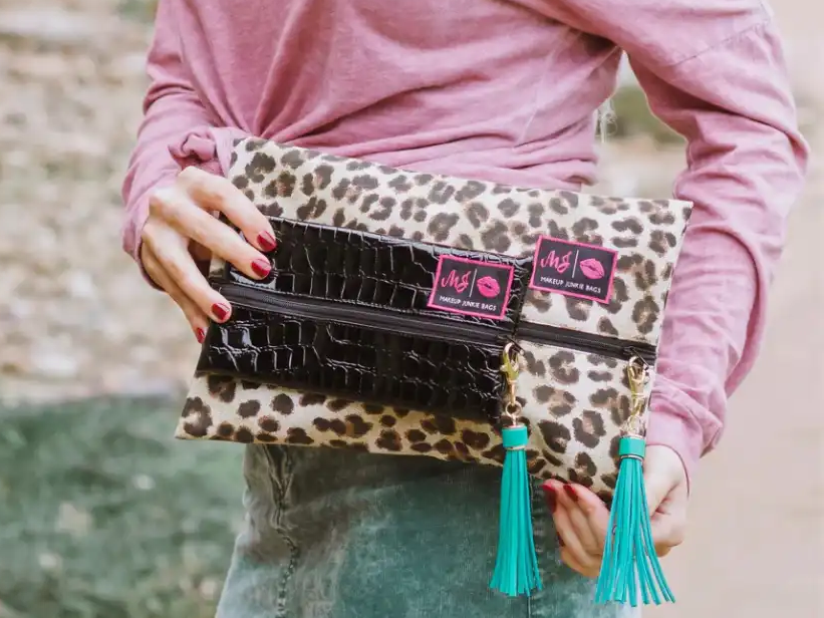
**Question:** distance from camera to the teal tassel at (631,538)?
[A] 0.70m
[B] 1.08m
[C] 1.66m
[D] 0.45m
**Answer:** [B]

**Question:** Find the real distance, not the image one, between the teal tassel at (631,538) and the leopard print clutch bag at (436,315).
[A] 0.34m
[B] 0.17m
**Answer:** [B]

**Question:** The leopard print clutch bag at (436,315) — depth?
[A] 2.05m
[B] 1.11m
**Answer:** [B]

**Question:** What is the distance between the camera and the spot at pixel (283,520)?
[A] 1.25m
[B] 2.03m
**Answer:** [A]

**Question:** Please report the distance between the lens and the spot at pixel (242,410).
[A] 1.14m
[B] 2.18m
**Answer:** [A]

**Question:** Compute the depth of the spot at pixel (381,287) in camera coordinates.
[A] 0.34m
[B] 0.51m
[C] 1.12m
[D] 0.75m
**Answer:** [C]

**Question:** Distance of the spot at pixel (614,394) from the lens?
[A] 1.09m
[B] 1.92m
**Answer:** [A]

